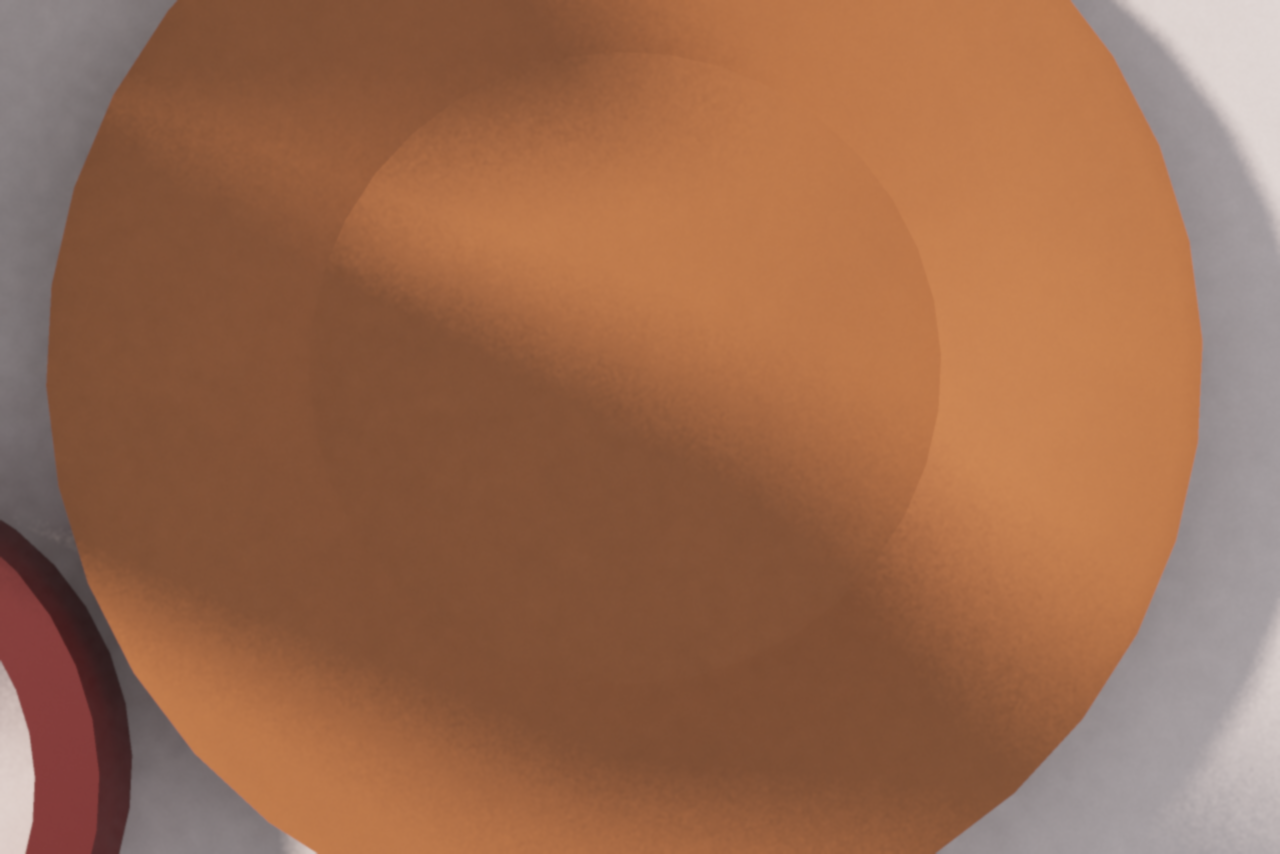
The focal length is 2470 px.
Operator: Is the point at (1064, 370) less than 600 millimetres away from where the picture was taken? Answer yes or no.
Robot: Yes.
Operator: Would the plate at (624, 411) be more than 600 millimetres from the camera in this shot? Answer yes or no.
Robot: No.
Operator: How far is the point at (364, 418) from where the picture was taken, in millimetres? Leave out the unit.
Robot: 388
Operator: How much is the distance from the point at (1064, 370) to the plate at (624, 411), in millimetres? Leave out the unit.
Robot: 68
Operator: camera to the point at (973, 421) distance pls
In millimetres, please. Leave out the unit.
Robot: 385
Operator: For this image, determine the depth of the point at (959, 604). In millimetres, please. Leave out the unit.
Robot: 381
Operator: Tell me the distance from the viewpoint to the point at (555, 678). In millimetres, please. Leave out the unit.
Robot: 387
